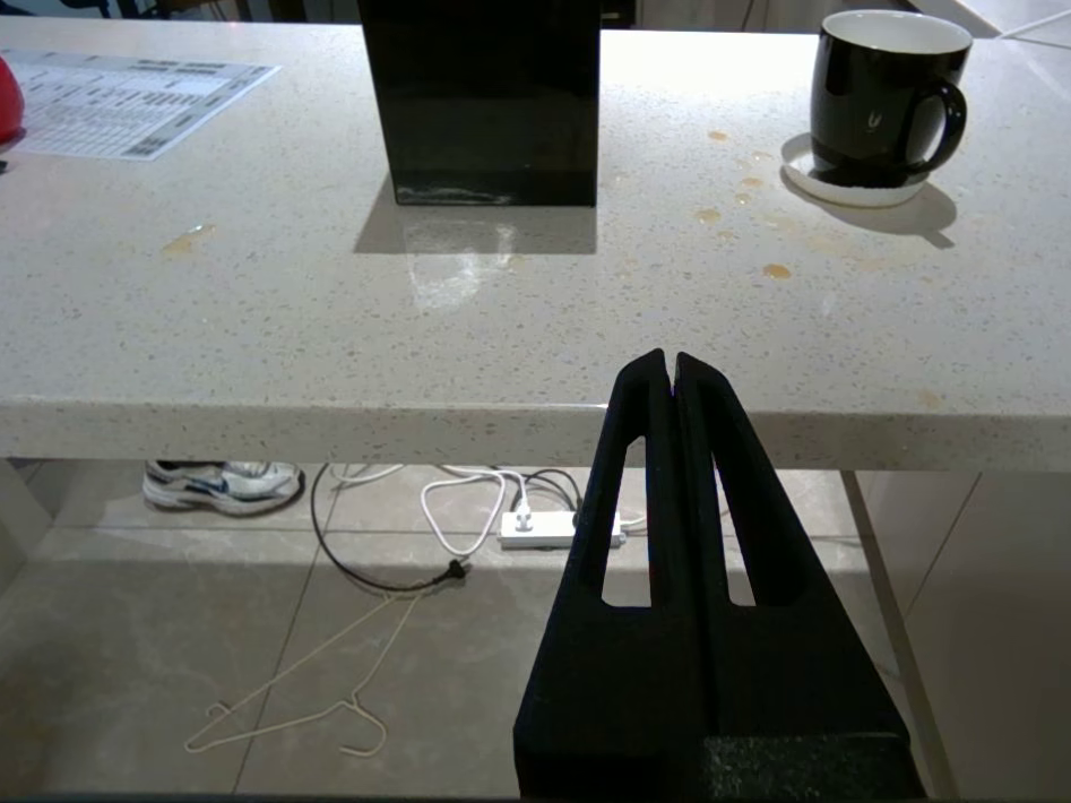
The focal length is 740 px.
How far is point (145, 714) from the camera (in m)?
1.098
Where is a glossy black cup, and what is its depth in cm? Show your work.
Pixel: (890, 109)
Edges: (812, 95), (966, 104)
Span in the image = sqrt((966 - 812)**2 + (104 - 95)**2) = 154 px
Actual span ~ 9.4 cm
Distance from the camera = focal length * actual span / span in the image = 740 * 9.4 / 154 = 45.2 cm
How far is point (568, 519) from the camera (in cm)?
135.2
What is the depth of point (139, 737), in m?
1.073
